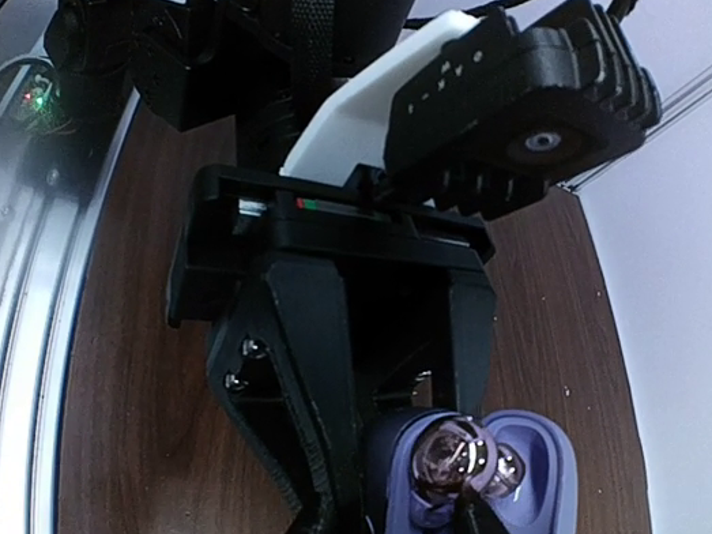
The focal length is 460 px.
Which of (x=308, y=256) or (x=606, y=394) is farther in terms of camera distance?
(x=606, y=394)

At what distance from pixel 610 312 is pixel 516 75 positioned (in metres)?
0.709

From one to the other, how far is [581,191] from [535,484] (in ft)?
2.719

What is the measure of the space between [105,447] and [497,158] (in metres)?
0.300

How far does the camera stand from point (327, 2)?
0.134 m

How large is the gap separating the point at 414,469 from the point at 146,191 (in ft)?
1.128

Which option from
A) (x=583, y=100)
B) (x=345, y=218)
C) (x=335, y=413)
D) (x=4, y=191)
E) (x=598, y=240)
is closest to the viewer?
(x=583, y=100)

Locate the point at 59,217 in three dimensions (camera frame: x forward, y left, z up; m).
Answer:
(0.309, 0.232, 0.038)

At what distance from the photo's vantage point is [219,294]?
13.0 cm

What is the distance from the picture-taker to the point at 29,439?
0.777ft

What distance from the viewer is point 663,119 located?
64.4 centimetres

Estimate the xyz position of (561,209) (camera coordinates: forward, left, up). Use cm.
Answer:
(70.7, -33.8, 9.6)

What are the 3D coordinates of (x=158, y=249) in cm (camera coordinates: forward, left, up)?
(34.3, 15.6, 1.3)

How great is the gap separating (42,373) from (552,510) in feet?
1.017

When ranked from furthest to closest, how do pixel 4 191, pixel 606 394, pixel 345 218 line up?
pixel 606 394 > pixel 4 191 > pixel 345 218

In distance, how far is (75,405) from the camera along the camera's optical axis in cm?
26.4

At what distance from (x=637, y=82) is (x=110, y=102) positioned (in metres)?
0.373

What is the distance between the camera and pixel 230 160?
0.416 m

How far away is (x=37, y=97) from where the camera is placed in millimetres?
332

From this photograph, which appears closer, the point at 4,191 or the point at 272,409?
the point at 272,409

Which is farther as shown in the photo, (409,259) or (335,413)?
(409,259)

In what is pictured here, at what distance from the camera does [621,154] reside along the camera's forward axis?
80 millimetres

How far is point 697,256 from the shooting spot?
22.45 inches
